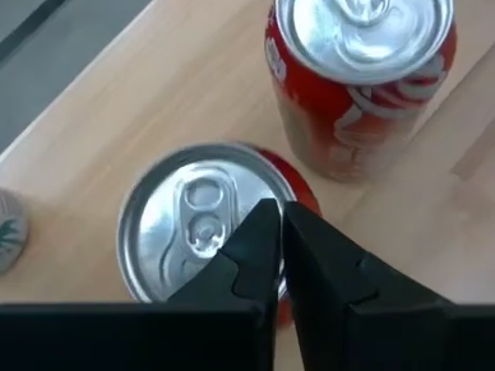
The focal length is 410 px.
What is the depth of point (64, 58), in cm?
142.2
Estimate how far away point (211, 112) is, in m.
0.264
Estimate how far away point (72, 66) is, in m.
1.404
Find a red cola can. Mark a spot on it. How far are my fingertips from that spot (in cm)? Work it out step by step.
Where the fingertips would meet: pixel (280, 217), depth ≈ 11.0 cm
Red cola can: pixel (361, 33), depth ≈ 12.3 cm
Forward = object depth - fingertip depth = 12.3 - 11.0 = 1.3 cm
Right of the fingertips ≈ 2.6 cm
Down from the fingertips ≈ -5.2 cm
Total distance = sqrt(forward^2 + right^2 + down^2) = sqrt(1.3^2 + 2.6^2 + (-5.2)^2) = 6.0 cm
